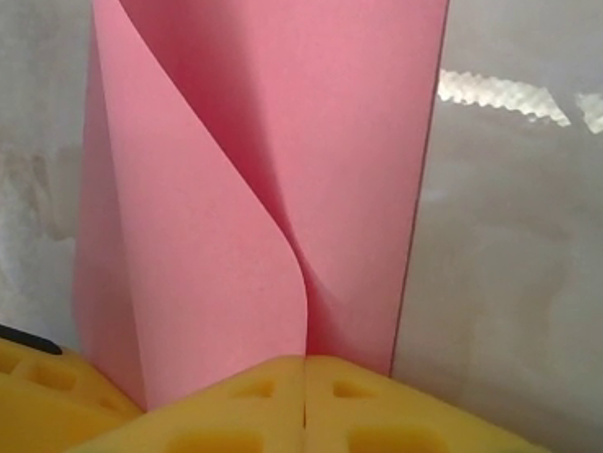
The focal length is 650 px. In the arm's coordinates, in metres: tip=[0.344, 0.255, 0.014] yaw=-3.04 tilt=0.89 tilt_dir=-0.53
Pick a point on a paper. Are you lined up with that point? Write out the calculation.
Paper: at (265, 49)
Going straight down, the gripper lands at: (327, 382)
Error right in the image ≈ -0.007 m
Error up in the image ≈ 0.050 m
Image right, in the arm's axes = (cos(yaw), sin(yaw)) = (cos(-3.04), sin(-3.04)) = (-0.995, -0.101)
Image up, in the arm's axes = (-sin(yaw), cos(yaw)) = (0.101, -0.995)
Move = error right · image right + error up · image up = -0.007 · (-0.995, -0.101) + 0.050 · (0.101, -0.995) = (0.012, -0.049) m
Target = tip + move = (0.344, 0.255) + (0.012, -0.049) = (0.356, 0.206) m
Length of the move = √(0.012² + (-0.049)²) = 0.050 m
Lined up (within 0.02 m)? 0.050 ≥ 0.02, so no
